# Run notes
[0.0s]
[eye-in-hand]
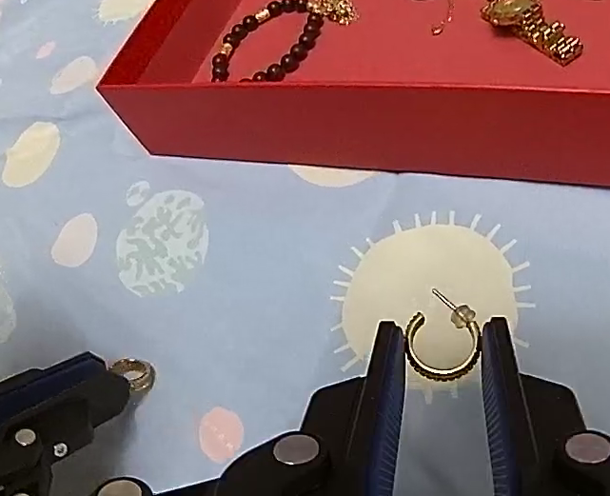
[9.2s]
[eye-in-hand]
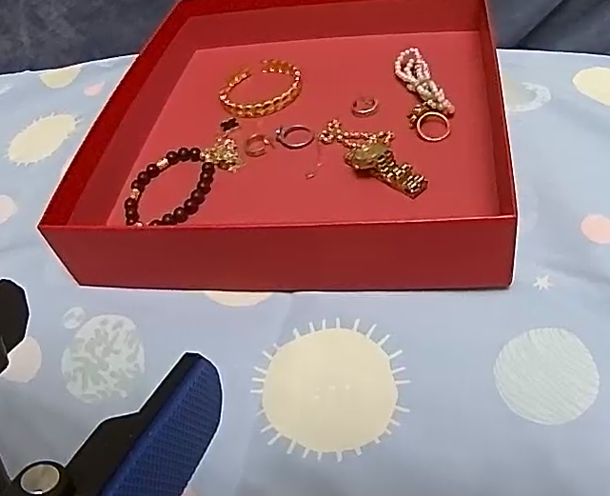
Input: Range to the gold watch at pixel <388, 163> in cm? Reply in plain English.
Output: It's roughly 32.2 centimeters from the lens.
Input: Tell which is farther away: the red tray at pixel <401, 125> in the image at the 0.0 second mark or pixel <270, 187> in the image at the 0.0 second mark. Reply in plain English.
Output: Pixel <270, 187> in the image at the 0.0 second mark is farther.
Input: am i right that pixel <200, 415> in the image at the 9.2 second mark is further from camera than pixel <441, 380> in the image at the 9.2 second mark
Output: No.
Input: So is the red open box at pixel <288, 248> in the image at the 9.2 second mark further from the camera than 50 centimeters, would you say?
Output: No.
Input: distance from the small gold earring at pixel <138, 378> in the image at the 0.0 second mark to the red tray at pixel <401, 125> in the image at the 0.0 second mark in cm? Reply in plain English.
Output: That's roughly 13.7 centimeters.
